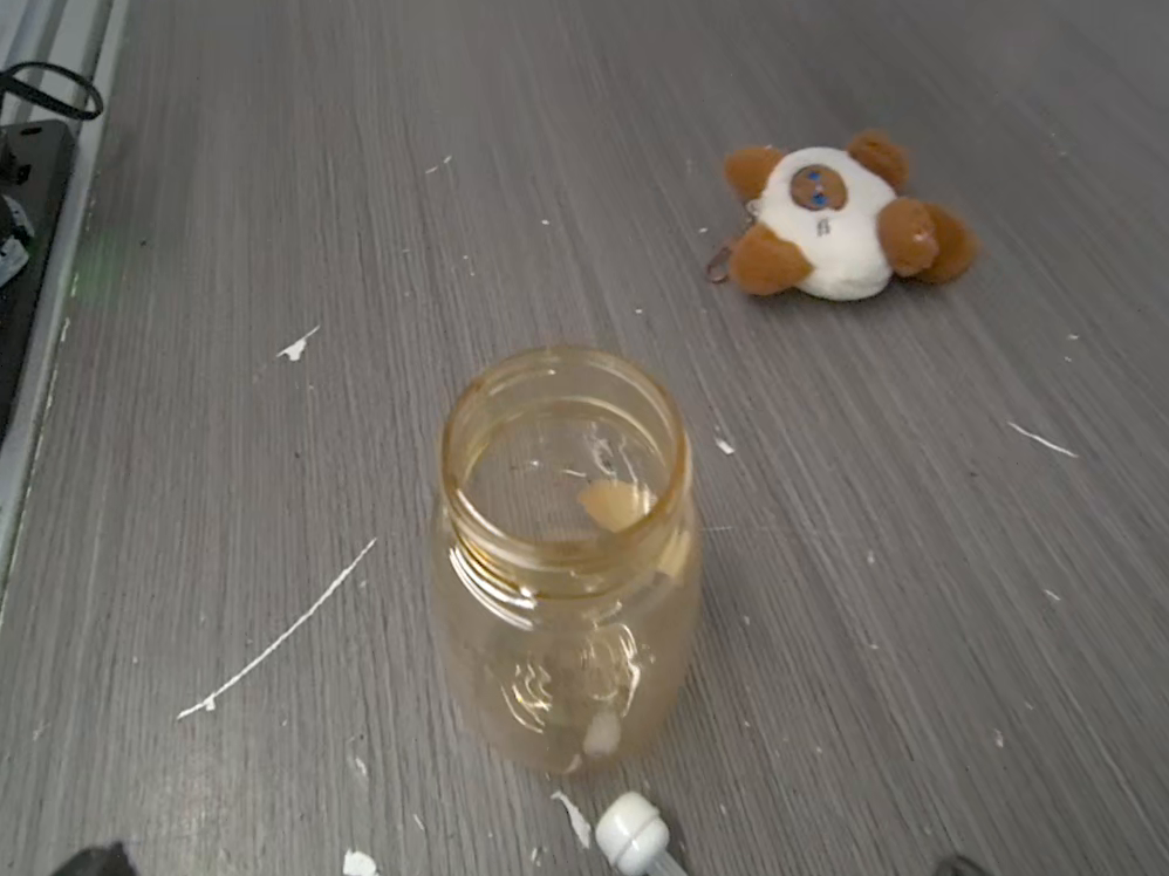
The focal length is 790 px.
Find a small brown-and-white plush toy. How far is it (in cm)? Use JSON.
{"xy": [836, 235], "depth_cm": 30.6}
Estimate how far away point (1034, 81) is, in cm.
42.1
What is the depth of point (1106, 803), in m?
0.218
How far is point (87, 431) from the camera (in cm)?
30.5
